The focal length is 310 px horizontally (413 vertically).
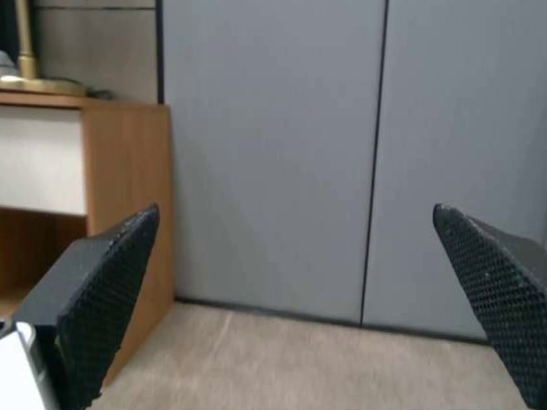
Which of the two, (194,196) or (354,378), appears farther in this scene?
(194,196)

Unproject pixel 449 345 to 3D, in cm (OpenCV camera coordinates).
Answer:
(46.8, 28.2, 83.4)

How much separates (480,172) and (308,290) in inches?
19.06

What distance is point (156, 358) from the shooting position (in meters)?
0.730

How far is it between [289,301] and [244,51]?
53.3 centimetres

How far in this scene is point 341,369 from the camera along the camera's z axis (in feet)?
2.403

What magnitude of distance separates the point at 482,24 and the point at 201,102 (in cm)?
67.5

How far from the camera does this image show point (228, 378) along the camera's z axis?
686 mm

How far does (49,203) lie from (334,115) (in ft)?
2.083

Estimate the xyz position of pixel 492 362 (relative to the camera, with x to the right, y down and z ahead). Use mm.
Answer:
(548, 297, 783)

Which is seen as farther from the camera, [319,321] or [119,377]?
[319,321]

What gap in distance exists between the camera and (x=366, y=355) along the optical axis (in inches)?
30.88

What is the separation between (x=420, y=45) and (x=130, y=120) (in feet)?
2.187

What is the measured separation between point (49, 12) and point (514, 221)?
4.223ft

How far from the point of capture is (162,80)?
33.34 inches

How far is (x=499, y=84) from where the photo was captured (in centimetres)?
69.6

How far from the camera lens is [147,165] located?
76.3 centimetres

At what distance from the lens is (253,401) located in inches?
25.15

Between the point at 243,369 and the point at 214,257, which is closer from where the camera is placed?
the point at 243,369

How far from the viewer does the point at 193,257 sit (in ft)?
3.071

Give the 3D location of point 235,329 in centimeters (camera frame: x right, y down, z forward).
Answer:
(-10.5, 25.5, 84.9)
